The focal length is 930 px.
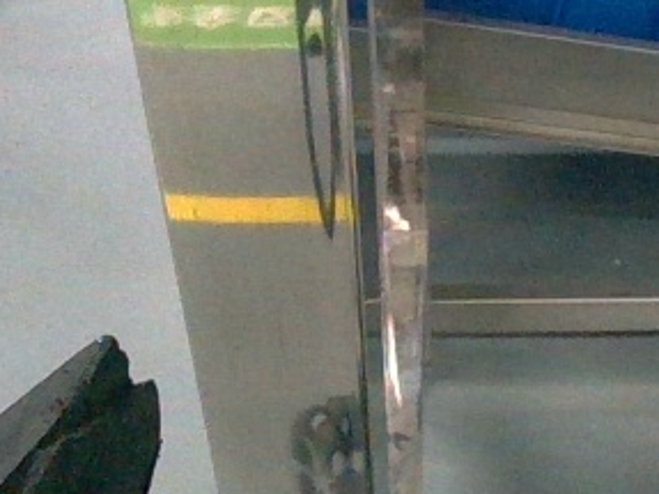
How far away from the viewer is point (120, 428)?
3.83 inches

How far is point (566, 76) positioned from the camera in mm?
801

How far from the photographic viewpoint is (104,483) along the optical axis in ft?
0.307

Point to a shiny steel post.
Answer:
(274, 173)

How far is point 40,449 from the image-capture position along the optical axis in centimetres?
8.4

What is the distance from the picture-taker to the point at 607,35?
82.3cm

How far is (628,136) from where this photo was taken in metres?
0.834

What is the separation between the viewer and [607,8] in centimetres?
81.0
